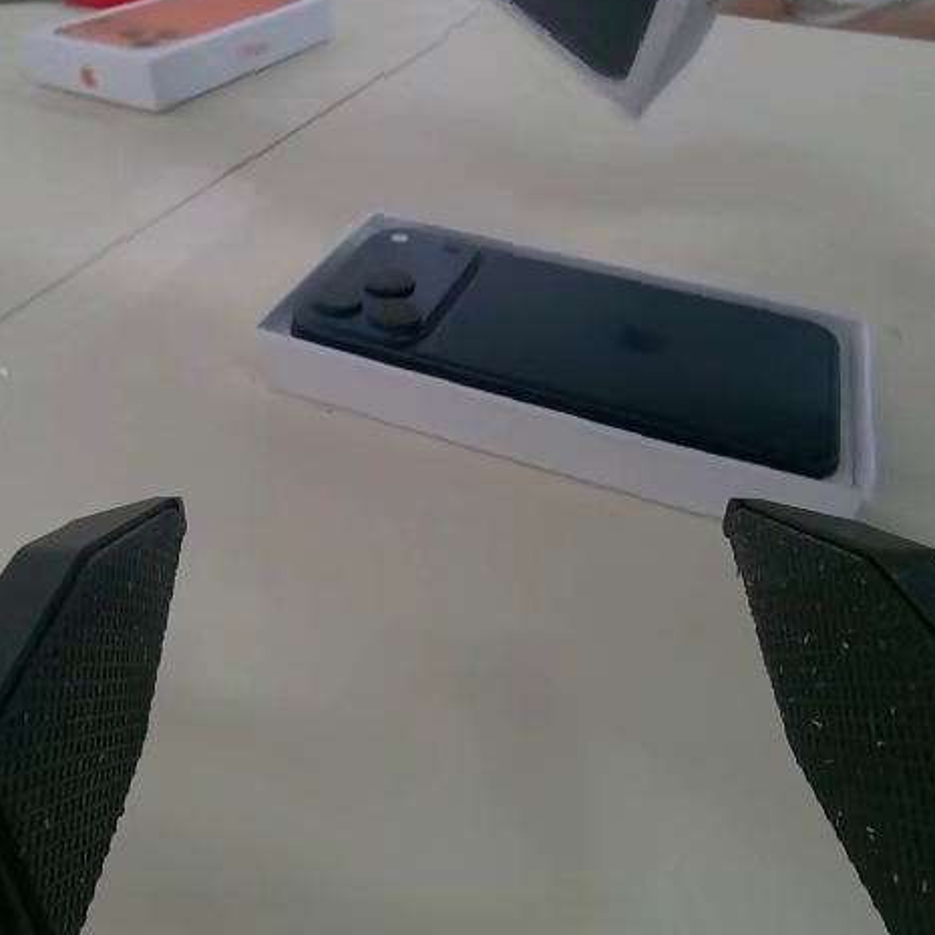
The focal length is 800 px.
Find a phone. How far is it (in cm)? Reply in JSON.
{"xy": [632, 352], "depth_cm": 23.4}
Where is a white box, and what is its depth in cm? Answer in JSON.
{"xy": [149, 55], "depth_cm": 42.7}
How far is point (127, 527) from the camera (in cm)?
8.6
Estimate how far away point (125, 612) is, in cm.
8.1
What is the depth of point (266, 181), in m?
0.373
